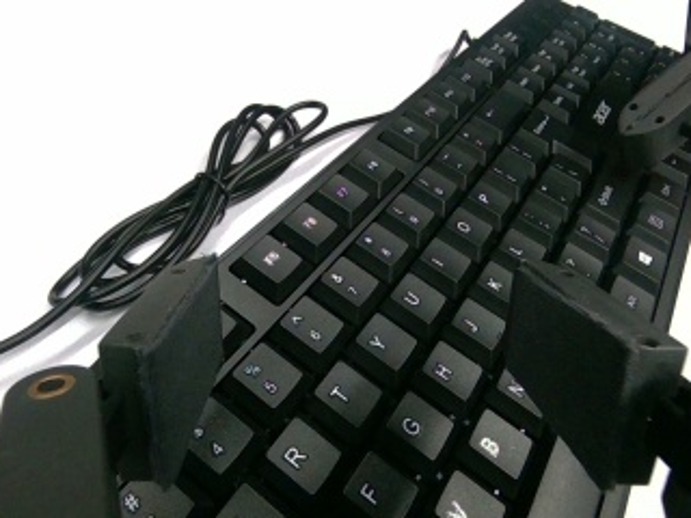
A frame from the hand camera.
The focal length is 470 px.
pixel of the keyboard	(469,249)
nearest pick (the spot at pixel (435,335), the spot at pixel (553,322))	the spot at pixel (553,322)
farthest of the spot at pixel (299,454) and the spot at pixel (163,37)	the spot at pixel (163,37)
